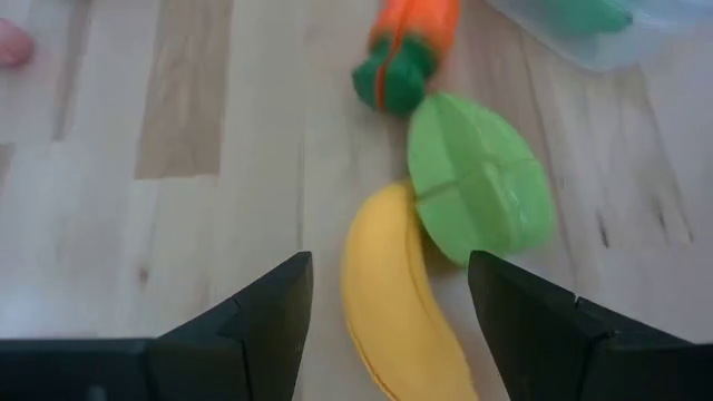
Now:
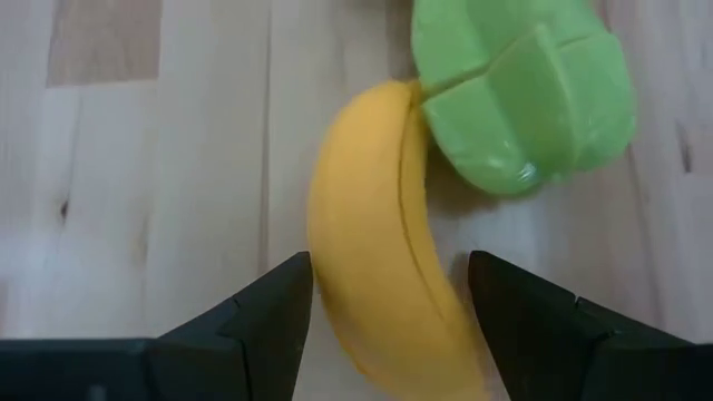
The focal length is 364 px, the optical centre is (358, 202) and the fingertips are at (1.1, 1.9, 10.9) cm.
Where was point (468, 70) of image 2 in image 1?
[446, 182]
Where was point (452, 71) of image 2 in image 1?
[435, 183]
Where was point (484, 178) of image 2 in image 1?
[457, 254]
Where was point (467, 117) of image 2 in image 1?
[445, 214]
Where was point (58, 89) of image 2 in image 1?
[142, 180]
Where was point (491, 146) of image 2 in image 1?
[461, 232]
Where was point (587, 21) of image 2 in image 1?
[522, 154]
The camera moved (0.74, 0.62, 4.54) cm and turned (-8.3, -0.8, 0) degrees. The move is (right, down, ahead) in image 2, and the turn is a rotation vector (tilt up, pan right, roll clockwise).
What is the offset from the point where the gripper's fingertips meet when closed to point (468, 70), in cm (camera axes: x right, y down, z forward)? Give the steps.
Match in image 1: (446, 182)
Lens distortion: small
Corrected for the turn = (446, 182) rotated by (8.3, 0.8, 0) degrees = (453, 128)
Disparity in y = 128 - 70 = 58 px
Pixels from centre = 128 - 202 = -74 px
Depth = (focal length * move down - pixels from centre * move ahead) / disparity = (364 * 0.62 - (-74) * 4.54) / 58 = (225.68 - (-335.96)) / 58 = 561.64 / 58 = 9.7 cm
Right of the camera = (x - centre x) * depth / focal length = (468 - 358) * 9.7 / 364 = 2.9 cm
Down from the camera = (y - centre y) * depth / focal length = (70 - 202) * 9.7 / 364 = -3.5 cm
From the fingertips = (right, down, depth) - fingertips = (2.9, -3.5, 9.7) - (1.1, 1.9, 10.9) = (1.8, -5.4, -1.2) cm
Would closing now pinch that exact spot? no
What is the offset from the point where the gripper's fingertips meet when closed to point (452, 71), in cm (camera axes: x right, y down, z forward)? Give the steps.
Match in image 1: (435, 183)
Lens distortion: small
Corrected for the turn = (435, 183) rotated by (8.3, 0.8, 0) degrees = (442, 129)
Disparity in y = 129 - 71 = 58 px
Pixels from centre = 129 - 202 = -73 px
Depth = (focal length * move down - pixels from centre * move ahead) / disparity = (364 * 0.62 - (-73) * 4.54) / 58 = (225.68 - (-331.42)) / 58 = 557.1 / 58 = 9.6 cm
Right of the camera = (x - centre x) * depth / focal length = (452 - 358) * 9.6 / 364 = 2.5 cm
Down from the camera = (y - centre y) * depth / focal length = (71 - 202) * 9.6 / 364 = -3.5 cm
From the fingertips = (right, down, depth) - fingertips = (2.5, -3.5, 9.6) - (1.1, 1.9, 10.9) = (1.4, -5.4, -1.3) cm
Would closing now pinch that exact spot? no
